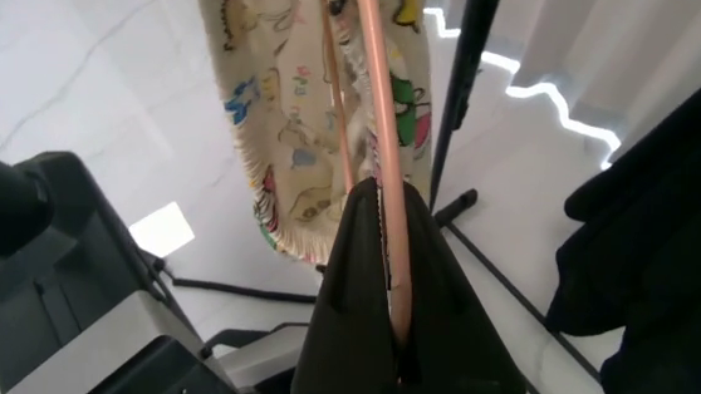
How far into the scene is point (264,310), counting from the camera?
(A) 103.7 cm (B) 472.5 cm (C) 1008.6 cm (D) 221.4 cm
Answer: A
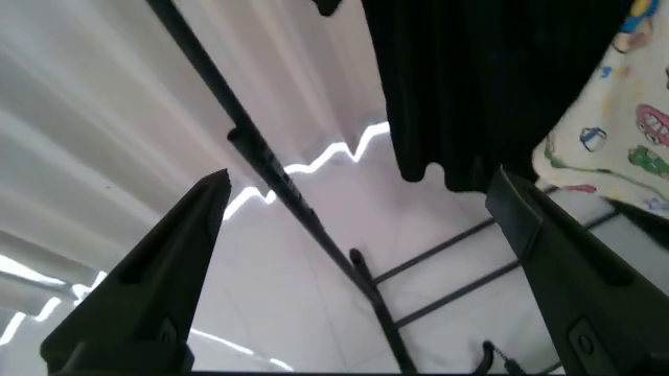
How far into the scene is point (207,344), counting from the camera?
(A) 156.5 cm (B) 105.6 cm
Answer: B
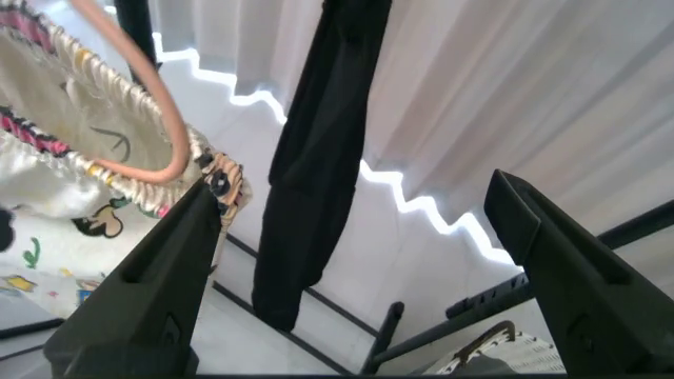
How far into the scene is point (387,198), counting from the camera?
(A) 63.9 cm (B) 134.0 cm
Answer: B
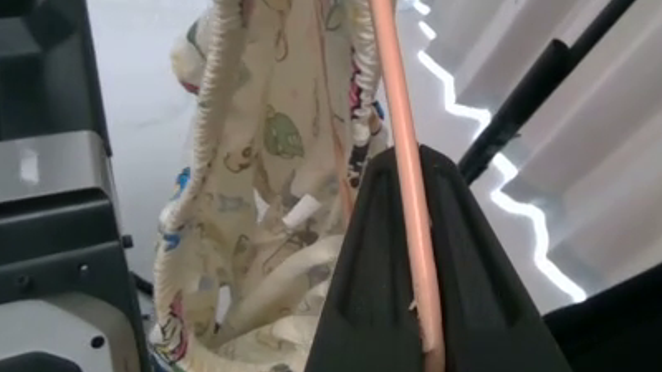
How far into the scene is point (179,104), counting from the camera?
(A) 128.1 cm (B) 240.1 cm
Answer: A
